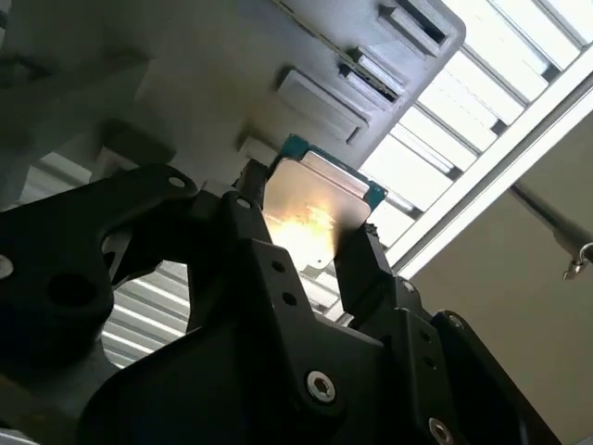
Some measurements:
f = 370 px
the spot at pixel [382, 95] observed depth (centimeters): 20.2
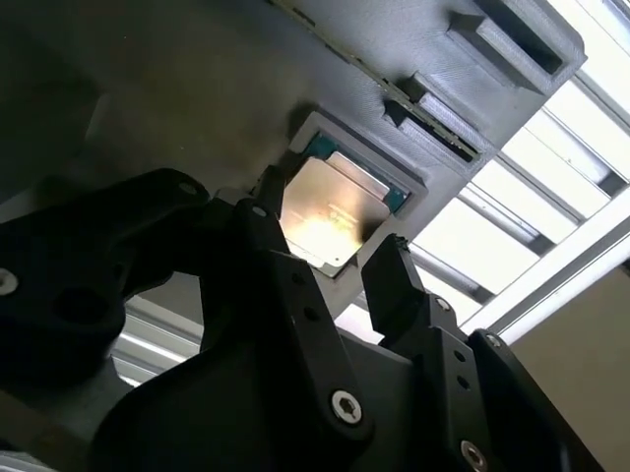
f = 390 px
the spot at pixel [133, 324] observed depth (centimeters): 22.3
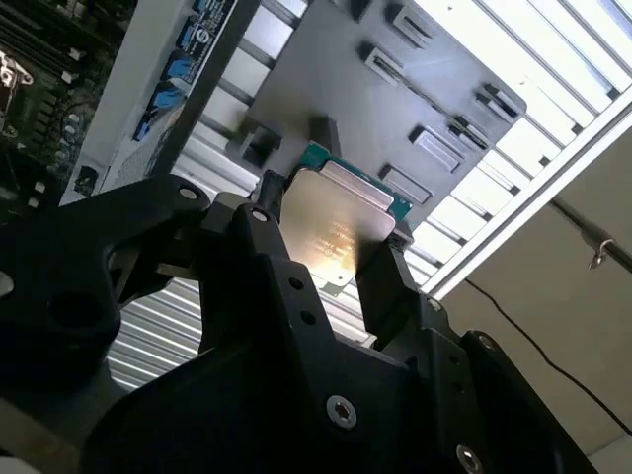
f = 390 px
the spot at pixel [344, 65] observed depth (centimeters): 34.7
